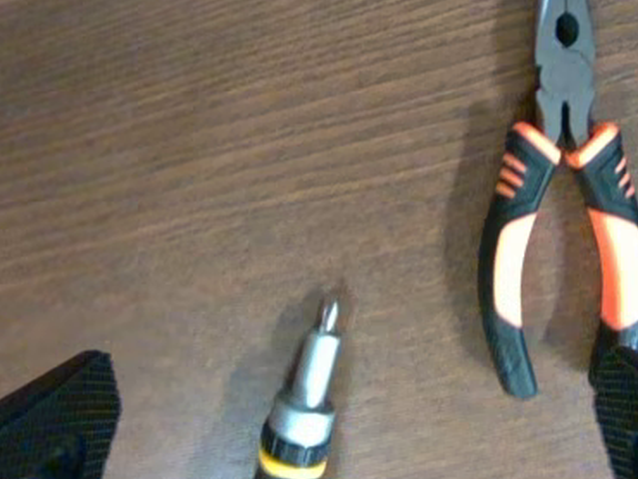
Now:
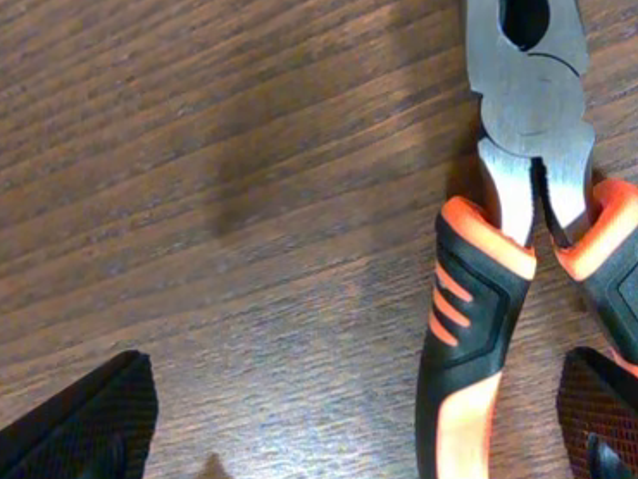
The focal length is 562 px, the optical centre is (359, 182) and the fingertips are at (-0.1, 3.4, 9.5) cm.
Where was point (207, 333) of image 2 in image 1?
[355, 197]
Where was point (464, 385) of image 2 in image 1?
[517, 217]
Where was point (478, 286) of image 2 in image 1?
[530, 163]
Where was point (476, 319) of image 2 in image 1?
[527, 181]
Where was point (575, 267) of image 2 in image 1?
[579, 158]
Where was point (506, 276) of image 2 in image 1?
[544, 160]
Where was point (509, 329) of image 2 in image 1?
[542, 191]
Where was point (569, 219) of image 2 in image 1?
[578, 135]
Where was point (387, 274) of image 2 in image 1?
[470, 169]
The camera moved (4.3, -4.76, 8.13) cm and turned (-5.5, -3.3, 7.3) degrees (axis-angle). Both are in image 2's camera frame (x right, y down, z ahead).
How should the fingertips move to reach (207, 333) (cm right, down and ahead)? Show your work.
In image 1: (355, 197)
Lens distortion: small
With the camera's turn undone = (355, 197) rotated by (5.5, 3.3, -7.3) degrees = (386, 141)
Shift in y = 141 - 333 = -192 px
Pixels from centre = 141 - 182 = -41 px
Depth = (focal length * move down - pixels from centre * move ahead) / shift = (562 * (-4.76) - (-41) * 8.13) / (-192) = (-2675.12 - (-333.33)) / (-192) = -2341.79 / (-192) = 12.2 cm
Right of the camera = (x - centre x) * depth / focal length = (207 - 359) * 12.2 / 562 = -3.3 cm
Down from the camera = (y - centre y) * depth / focal length = (333 - 182) * 12.2 / 562 = 3.3 cm
Offset = (right, down, depth) - fingertips = (-3.3, 3.3, 12.2) - (-0.1, 3.4, 9.5) = (-3.2, -0.1, 2.7) cm
Between the fingers? no
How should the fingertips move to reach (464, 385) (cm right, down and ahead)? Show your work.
In image 1: (517, 217)
Lens distortion: small
With the camera's turn undone = (517, 217) rotated by (5.5, 3.3, -7.3) degrees = (552, 140)
Shift in y = 140 - 385 = -245 px
Pixels from centre = 140 - 182 = -42 px
Depth = (focal length * move down - pixels from centre * move ahead) / shift = (562 * (-4.76) - (-42) * 8.13) / (-245) = (-2675.12 - (-341.46)) / (-245) = -2333.66 / (-245) = 9.5 cm
Right of the camera = (x - centre x) * depth / focal length = (464 - 359) * 9.5 / 562 = 1.8 cm
Down from the camera = (y - centre y) * depth / focal length = (385 - 182) * 9.5 / 562 = 3.4 cm
Offset = (right, down, depth) - fingertips = (1.8, 3.4, 9.5) - (-0.1, 3.4, 9.5) = (1.9, 0.0, 0.0) cm
Between the fingers? yes
